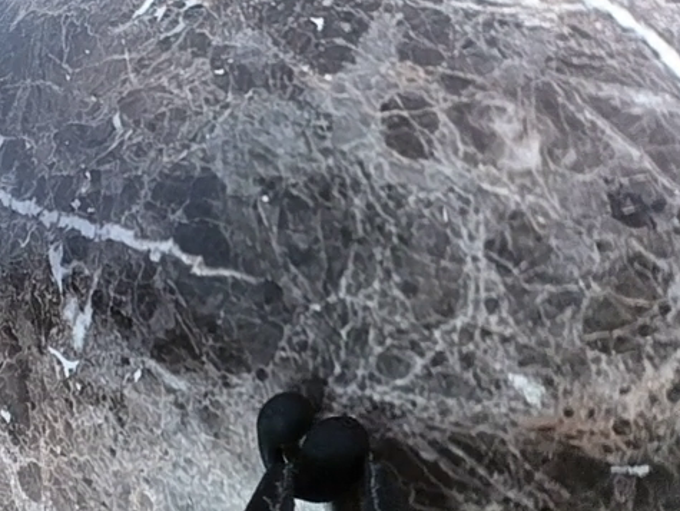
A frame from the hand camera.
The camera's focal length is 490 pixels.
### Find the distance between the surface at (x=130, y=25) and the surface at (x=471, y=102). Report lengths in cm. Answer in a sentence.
Measured point to point, the surface at (x=130, y=25) and the surface at (x=471, y=102) are 14.5 cm apart.

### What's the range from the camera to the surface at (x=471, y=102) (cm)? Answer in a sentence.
The depth of the surface at (x=471, y=102) is 11.2 cm.

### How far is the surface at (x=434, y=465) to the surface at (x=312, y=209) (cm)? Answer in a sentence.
The vector from the surface at (x=434, y=465) to the surface at (x=312, y=209) has a length of 6.7 cm.

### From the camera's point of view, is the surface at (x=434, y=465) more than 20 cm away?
No

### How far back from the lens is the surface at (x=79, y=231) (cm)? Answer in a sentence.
By my estimate, the surface at (x=79, y=231) is 15.5 cm from the camera.

